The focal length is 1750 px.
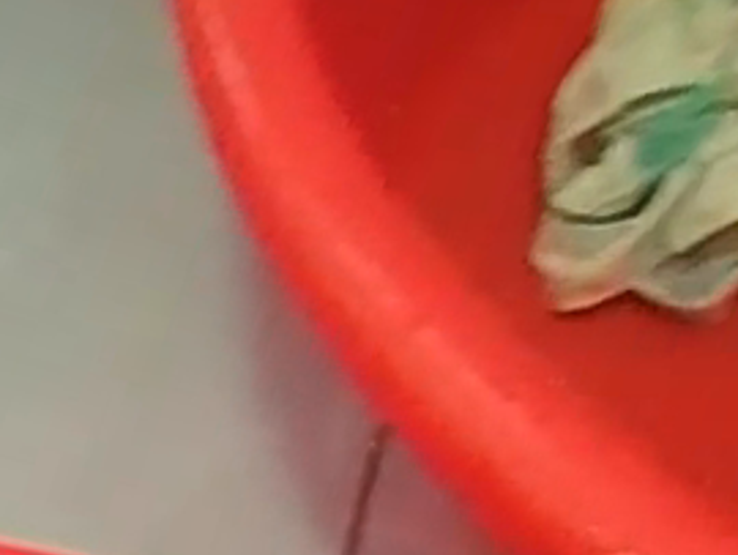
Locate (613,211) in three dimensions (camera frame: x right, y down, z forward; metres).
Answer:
(0.075, -0.020, 0.541)

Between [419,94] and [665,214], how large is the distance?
0.229 meters

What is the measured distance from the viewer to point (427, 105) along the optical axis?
75.1 cm

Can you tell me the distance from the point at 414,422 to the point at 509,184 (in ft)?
1.395

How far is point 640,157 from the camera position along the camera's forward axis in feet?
1.790

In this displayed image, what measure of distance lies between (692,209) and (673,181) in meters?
0.010

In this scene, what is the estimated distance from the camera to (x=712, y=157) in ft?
1.766

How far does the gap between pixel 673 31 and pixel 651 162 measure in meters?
0.046

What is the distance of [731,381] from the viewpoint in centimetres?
52.9

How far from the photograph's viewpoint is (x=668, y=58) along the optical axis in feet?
1.814

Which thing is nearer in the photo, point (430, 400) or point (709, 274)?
point (430, 400)

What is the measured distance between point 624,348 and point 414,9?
0.229 meters

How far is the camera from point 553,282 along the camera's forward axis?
0.535 meters

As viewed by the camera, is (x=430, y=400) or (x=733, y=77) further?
(x=733, y=77)

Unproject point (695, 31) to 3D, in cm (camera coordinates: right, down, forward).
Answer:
(10.1, -7.7, 55.2)

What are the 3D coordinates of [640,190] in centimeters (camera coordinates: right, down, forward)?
(8.3, -2.7, 53.9)

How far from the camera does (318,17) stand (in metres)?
0.696

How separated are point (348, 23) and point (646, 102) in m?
0.187

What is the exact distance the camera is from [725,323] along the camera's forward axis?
0.541 meters

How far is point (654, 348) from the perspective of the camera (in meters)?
0.531
